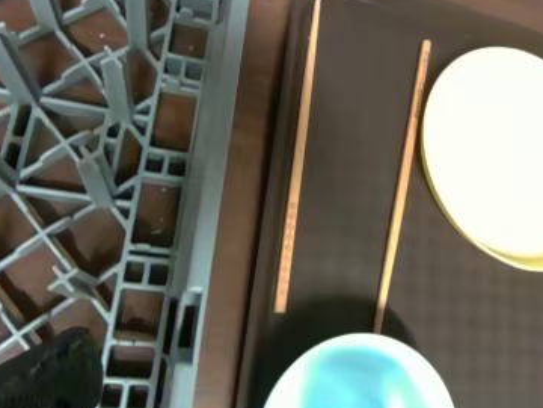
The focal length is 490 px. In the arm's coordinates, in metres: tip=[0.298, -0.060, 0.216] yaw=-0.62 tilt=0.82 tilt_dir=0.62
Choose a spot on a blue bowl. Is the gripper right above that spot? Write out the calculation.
Blue bowl: at (358, 387)
Where the gripper would land: (199, 342)
Offset right in the image ≈ 0.100 m
Offset up in the image ≈ -0.027 m
Image right, in the arm's axes = (cos(yaw), sin(yaw)) = (cos(-0.62), sin(-0.62)) = (0.814, -0.581)
Image up, in the arm's axes = (-sin(yaw), cos(yaw)) = (0.581, 0.814)
Move = offset right · image right + offset up · image up = 0.100 · (0.814, -0.581) + (-0.027) · (0.581, 0.814) = (0.066, -0.080) m
Target = tip + move = (0.298, -0.060) + (0.066, -0.080) = (0.364, -0.140) m
Distance to move = √(0.066² + (-0.080)²) = 0.104 m
Lined up (within 0.02 m)? 0.104 ≥ 0.02, so no
